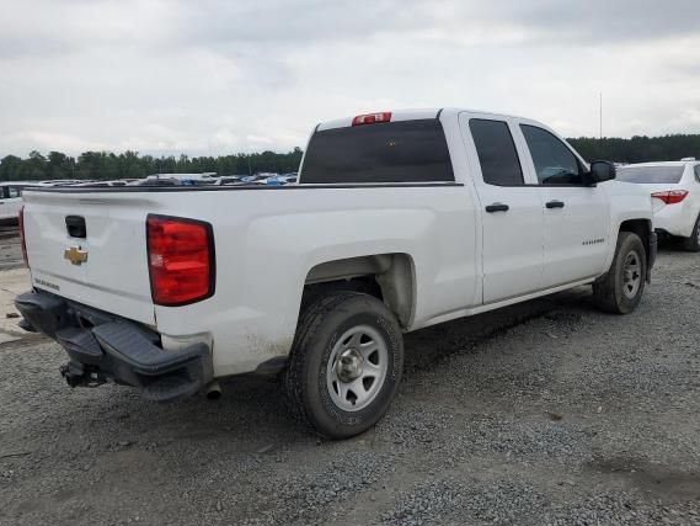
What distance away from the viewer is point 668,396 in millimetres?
4173

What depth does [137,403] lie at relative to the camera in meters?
4.40

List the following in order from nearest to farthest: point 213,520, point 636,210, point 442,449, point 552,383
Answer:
point 213,520 → point 442,449 → point 552,383 → point 636,210

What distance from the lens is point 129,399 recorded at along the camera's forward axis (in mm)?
4481

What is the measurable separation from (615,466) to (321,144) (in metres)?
3.32

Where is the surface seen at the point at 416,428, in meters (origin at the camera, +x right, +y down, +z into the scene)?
(0.40, 1.00, 3.82)

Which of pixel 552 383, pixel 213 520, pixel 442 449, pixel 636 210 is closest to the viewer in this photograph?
pixel 213 520

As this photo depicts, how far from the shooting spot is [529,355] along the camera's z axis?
5189 millimetres

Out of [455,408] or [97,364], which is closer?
[97,364]

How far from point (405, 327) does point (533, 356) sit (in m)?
1.59

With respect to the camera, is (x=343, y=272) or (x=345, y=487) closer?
(x=345, y=487)

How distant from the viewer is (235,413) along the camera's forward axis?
4161 mm

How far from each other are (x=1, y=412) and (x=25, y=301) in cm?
99

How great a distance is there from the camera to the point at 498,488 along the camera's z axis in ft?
10.1

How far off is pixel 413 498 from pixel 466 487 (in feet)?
0.93

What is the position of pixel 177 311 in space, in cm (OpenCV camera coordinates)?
(-80, 22, 293)

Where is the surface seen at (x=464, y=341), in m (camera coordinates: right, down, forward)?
(1.02, 0.70, 5.62)

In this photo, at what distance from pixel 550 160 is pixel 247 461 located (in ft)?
11.7

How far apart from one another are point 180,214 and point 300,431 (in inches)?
61.4

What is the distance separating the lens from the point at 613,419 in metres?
3.83

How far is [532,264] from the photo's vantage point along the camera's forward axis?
4.92 meters

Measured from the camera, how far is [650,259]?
22.1ft

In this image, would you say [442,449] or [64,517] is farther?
[442,449]
